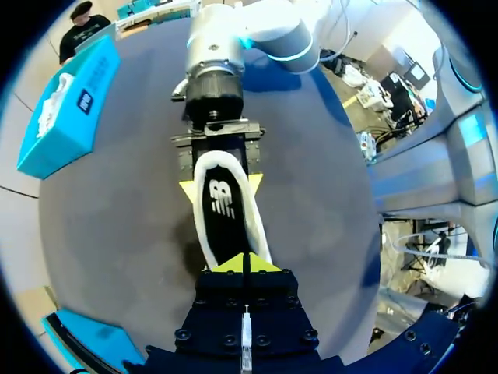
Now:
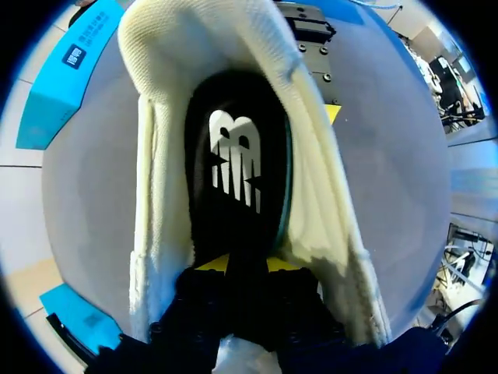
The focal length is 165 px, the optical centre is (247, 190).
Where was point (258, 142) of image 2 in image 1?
[229, 191]
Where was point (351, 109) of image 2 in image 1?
[277, 164]
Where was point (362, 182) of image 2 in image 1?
[285, 203]
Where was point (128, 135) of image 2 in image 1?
[149, 184]
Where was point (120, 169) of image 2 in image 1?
[144, 205]
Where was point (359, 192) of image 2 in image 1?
[284, 208]
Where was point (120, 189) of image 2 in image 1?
[146, 218]
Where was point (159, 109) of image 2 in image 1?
[199, 184]
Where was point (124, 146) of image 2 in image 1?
[146, 190]
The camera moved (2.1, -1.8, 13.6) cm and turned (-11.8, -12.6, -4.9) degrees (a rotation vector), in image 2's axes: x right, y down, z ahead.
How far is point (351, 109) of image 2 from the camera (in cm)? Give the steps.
In image 1: (277, 164)
Lens distortion: too large to triangulate
Estimated depth ~ 12.2 cm
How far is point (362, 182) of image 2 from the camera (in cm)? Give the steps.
In image 1: (285, 203)
Lens distortion: too large to triangulate
Estimated depth ~ 12.4 cm
